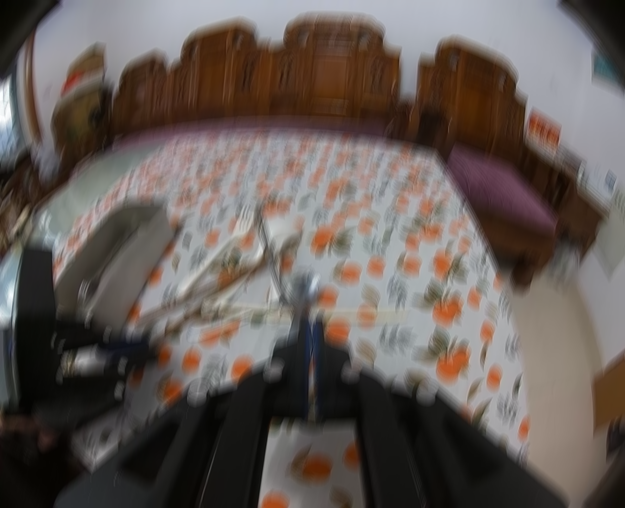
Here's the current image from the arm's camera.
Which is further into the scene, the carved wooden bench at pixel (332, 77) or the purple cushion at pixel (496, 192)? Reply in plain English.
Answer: The carved wooden bench is deeper.
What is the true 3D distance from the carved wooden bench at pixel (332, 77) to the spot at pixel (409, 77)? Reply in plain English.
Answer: Roughly 42.1 cm in a straight line.
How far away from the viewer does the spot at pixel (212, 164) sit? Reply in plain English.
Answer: The depth is 49.3 cm.
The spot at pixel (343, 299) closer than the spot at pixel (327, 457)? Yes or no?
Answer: no
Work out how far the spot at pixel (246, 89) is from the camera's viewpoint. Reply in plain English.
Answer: Around 107.1 cm.
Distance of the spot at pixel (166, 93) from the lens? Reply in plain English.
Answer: 110.9 cm or so.
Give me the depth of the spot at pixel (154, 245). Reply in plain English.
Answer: It's 27.0 cm away.
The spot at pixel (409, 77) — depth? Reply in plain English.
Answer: Estimated at 91.8 cm.
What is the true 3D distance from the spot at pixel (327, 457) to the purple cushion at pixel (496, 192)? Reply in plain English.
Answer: It comes to 92.2 cm.
